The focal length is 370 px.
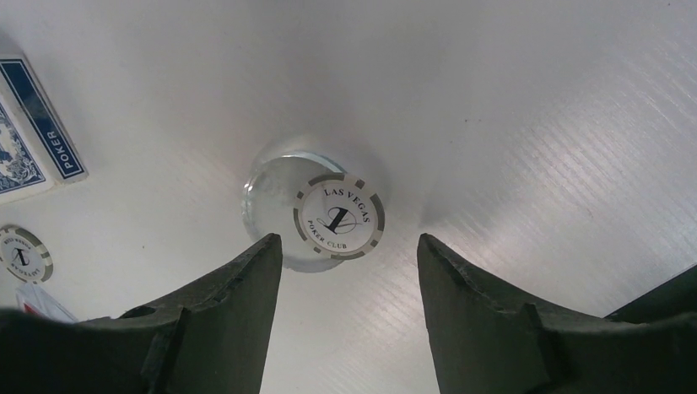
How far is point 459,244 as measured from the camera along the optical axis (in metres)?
0.160

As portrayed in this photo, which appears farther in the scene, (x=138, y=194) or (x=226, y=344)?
(x=138, y=194)

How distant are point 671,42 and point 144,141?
217mm

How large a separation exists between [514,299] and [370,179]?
3.46 inches

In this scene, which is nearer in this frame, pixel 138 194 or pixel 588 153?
pixel 588 153

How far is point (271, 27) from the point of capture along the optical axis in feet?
0.480

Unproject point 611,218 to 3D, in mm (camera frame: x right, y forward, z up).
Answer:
(104, 141, -9)

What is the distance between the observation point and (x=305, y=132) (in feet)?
0.520

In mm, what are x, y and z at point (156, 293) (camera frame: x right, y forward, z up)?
(-115, 217, -57)

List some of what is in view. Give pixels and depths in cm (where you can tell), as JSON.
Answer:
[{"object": "clear round disc", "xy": [271, 194]}, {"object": "grey-and-white poker chip", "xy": [339, 216], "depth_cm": 15.5}]

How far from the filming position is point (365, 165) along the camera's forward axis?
6.20 inches

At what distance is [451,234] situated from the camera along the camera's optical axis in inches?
6.26

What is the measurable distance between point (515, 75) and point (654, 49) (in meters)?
0.043

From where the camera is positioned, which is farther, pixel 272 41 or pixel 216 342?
pixel 272 41

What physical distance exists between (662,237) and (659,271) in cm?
1.5

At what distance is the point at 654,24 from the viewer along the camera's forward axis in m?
0.116

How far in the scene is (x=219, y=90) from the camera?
0.529 feet

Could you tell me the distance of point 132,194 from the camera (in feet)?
0.637
